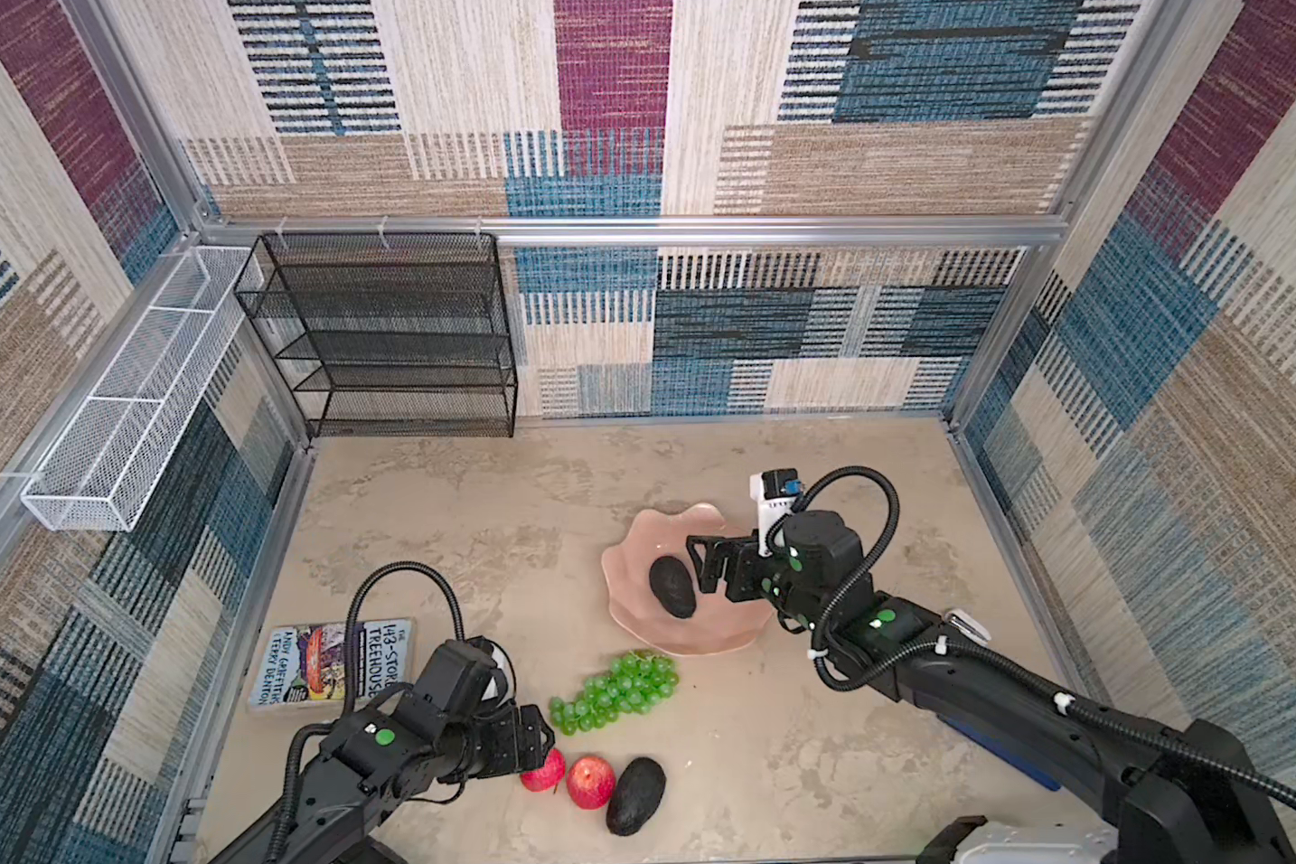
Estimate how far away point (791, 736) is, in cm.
87.8
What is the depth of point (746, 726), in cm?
88.4
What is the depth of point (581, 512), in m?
1.12
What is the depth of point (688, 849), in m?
0.80
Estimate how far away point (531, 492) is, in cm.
114.4
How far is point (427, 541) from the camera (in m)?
1.08
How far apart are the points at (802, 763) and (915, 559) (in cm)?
38.0
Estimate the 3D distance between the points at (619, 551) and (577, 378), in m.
0.37
